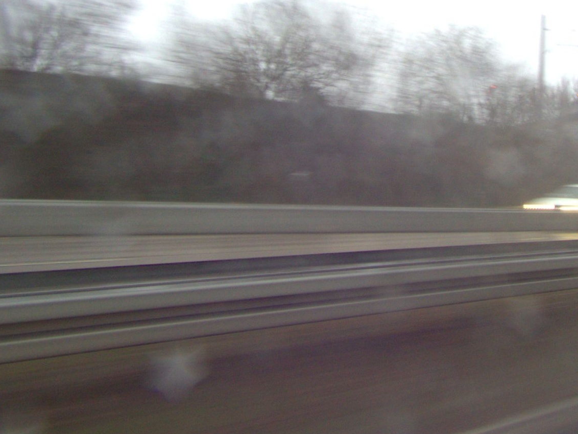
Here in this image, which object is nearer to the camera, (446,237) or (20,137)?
(446,237)

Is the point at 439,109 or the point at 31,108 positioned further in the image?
the point at 439,109

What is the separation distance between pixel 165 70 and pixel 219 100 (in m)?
4.33

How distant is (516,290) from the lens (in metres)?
4.26

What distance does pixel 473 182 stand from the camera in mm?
27636

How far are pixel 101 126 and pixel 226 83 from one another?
6150mm

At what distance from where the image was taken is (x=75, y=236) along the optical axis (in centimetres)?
303

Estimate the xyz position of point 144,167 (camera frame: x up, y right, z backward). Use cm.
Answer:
(195, -576, -2111)

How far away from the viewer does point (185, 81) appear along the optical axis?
66.4 ft

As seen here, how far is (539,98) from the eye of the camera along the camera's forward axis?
3066cm

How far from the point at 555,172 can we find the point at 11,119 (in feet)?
95.9

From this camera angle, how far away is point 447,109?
3098 cm

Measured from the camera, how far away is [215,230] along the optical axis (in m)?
3.33

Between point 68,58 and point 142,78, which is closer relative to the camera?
point 68,58

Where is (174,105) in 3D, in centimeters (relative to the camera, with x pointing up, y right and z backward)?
(497, -524, -2391)

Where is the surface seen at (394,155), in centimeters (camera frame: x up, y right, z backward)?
(322, 576, -2679)

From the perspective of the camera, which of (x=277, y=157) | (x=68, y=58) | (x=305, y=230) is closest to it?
(x=305, y=230)

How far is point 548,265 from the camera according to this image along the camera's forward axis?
14.4ft

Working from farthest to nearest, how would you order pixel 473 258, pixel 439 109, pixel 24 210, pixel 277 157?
pixel 439 109 → pixel 277 157 → pixel 24 210 → pixel 473 258

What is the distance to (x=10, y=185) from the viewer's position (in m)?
18.7

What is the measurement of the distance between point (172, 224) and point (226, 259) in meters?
0.84

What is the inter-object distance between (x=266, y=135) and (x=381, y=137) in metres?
5.90

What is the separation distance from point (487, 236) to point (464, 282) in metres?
1.18
